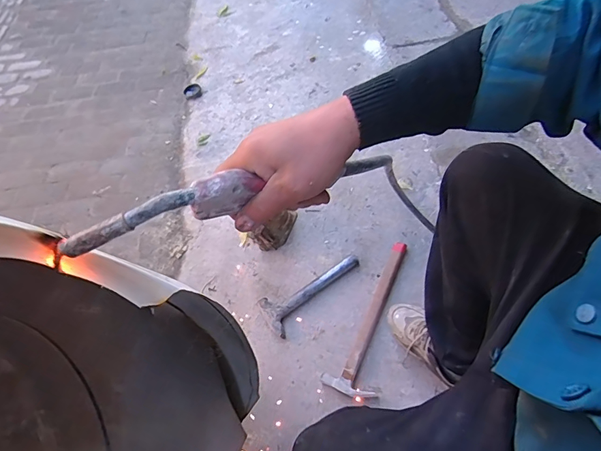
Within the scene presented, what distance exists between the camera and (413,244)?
1.062 m

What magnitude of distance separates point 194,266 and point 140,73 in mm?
1095

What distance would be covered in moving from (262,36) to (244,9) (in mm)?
277

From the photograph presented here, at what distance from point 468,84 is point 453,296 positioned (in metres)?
0.430

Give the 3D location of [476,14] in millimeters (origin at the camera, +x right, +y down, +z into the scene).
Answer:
(674, -807, 1531)

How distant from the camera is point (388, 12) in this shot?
164.5 cm

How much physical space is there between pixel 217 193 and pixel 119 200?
123.3 centimetres

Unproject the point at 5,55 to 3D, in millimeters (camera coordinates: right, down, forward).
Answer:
(-1468, -847, 1993)

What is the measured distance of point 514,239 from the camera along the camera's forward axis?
1.735 feet

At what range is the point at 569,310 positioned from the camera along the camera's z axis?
13.02 inches

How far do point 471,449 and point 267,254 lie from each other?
788mm

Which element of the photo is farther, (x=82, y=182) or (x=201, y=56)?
(x=201, y=56)

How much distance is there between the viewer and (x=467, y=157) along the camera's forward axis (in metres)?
0.571

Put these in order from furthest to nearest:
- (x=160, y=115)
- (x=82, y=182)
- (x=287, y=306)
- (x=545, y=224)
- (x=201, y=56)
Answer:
(x=201, y=56)
(x=160, y=115)
(x=82, y=182)
(x=287, y=306)
(x=545, y=224)

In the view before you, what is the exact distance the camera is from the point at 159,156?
1548 millimetres

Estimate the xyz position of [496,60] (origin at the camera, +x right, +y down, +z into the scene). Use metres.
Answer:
(0.166, -0.140, 0.338)

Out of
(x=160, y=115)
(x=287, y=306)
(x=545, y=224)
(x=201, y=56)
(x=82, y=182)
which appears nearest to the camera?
(x=545, y=224)

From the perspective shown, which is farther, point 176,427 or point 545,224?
point 176,427

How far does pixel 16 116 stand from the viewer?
1732mm

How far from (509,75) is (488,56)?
0.025 metres

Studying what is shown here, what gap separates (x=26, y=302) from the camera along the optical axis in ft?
1.686

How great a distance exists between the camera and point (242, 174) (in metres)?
0.359

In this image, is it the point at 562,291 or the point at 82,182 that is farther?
the point at 82,182
